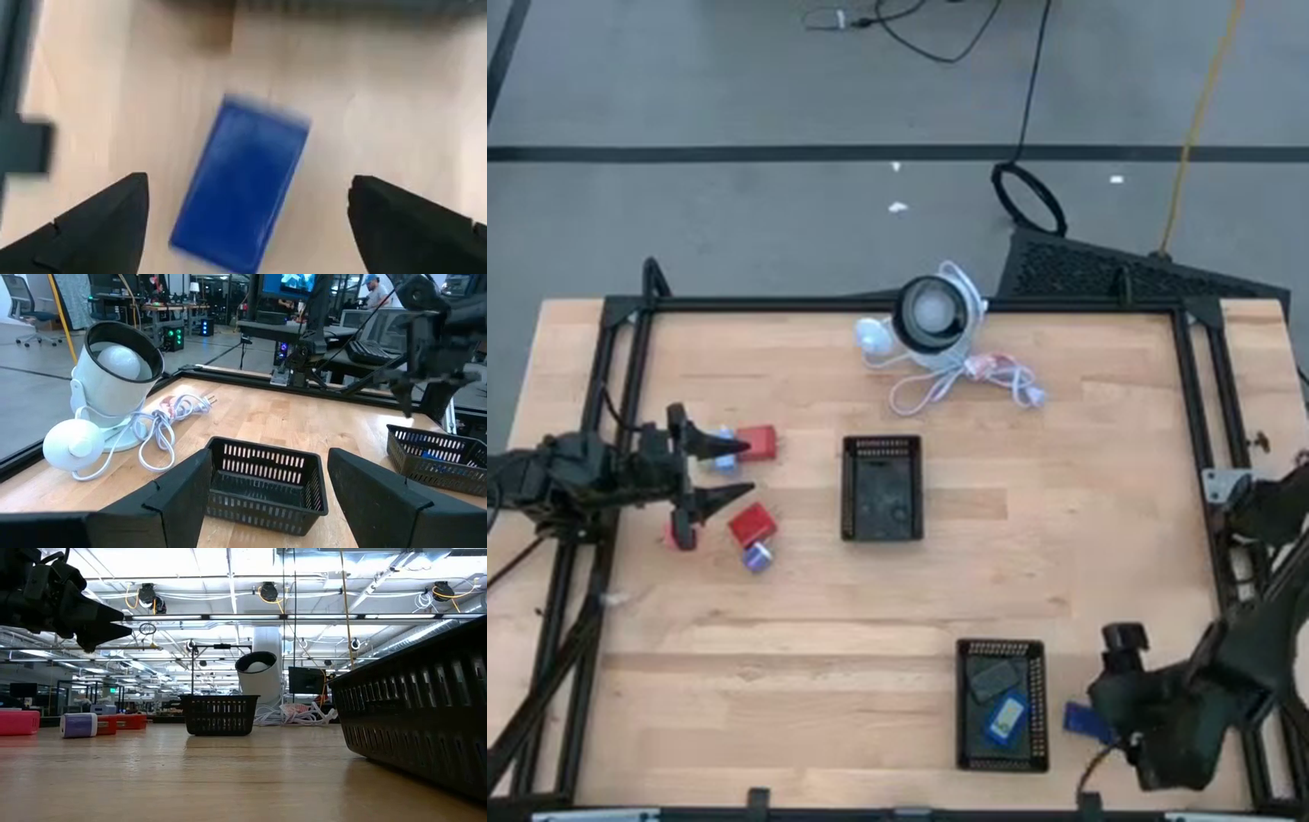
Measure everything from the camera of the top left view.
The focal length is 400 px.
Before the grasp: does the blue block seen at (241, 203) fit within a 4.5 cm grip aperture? Yes
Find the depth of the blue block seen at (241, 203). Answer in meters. I'd estimate 0.142 m.
